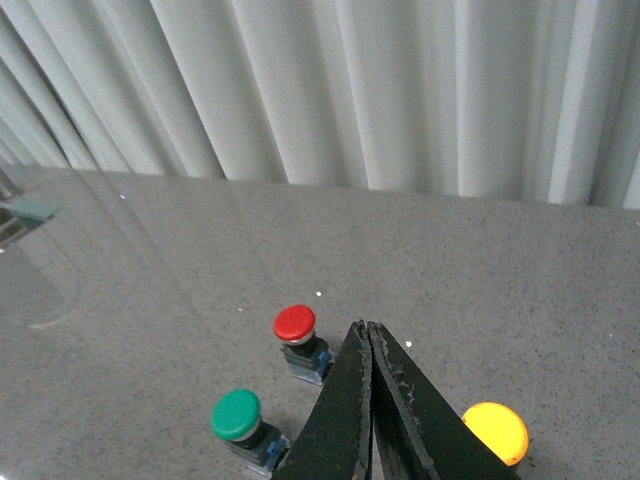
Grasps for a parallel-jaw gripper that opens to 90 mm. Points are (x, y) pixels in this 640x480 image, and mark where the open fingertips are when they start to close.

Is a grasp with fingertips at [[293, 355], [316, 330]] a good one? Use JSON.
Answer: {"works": false, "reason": "too_narrow"}

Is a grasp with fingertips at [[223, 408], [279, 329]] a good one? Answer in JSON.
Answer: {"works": false, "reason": "slips"}

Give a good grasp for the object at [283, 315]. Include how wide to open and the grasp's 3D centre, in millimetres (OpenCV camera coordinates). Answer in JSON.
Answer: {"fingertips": [[272, 355], [332, 328]], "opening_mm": 58, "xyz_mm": [-16, 86, 355]}

